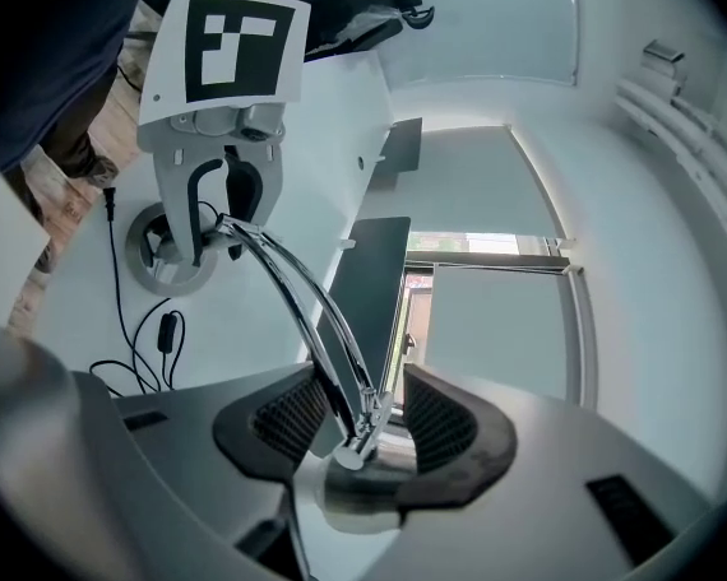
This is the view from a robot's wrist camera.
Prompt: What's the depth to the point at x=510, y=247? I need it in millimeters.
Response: 756 millimeters

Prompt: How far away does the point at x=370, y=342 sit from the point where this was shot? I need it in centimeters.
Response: 53.2 centimeters

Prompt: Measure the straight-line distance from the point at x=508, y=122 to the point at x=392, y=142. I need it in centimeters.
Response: 114.8 centimeters

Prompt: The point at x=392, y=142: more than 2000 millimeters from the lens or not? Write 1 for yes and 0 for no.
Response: 0

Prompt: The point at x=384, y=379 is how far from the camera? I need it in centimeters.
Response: 51.5 centimeters

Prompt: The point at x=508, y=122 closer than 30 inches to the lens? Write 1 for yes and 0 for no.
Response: 0

